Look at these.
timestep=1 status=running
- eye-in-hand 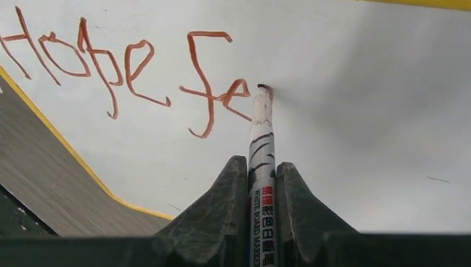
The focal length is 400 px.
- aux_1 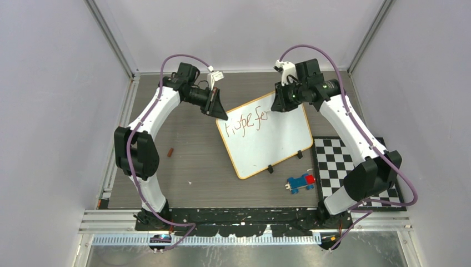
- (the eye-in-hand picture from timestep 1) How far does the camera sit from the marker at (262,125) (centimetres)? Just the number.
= 15.6
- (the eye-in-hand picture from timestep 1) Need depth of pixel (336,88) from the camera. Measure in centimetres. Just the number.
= 16.8
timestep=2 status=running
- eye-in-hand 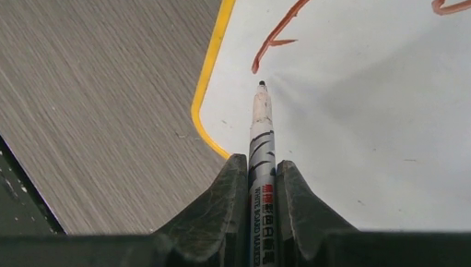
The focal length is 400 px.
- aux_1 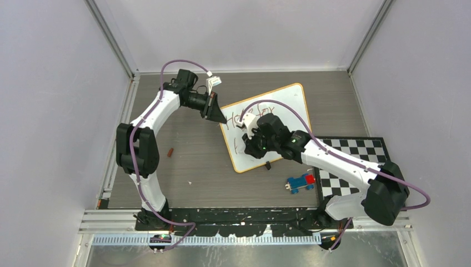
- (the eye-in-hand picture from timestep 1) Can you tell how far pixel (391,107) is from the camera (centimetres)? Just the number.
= 16.3
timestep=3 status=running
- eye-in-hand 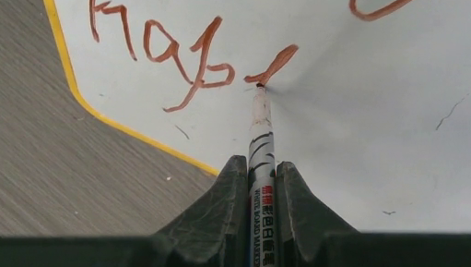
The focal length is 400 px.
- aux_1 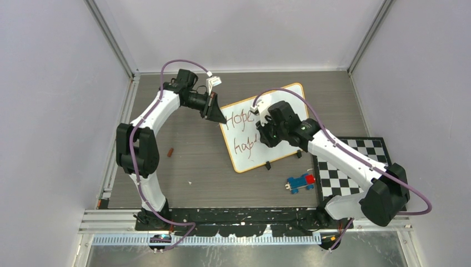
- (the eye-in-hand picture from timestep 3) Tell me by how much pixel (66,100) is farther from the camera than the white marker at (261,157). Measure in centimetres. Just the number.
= 16.0
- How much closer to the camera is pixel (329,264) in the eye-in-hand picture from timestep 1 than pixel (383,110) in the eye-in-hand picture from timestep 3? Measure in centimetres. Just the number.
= 12.8
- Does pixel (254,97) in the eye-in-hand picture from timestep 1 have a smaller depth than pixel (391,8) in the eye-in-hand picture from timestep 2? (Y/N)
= N
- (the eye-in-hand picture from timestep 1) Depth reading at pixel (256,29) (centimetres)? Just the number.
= 15.9
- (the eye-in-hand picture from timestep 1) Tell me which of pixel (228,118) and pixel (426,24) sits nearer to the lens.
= pixel (426,24)
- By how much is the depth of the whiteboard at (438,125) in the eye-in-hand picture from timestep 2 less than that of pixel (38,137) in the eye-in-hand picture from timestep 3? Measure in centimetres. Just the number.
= 15.6
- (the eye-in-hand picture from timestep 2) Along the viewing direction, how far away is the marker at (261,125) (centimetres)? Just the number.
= 15.6
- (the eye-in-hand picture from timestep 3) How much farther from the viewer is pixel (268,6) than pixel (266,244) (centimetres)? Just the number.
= 3.9
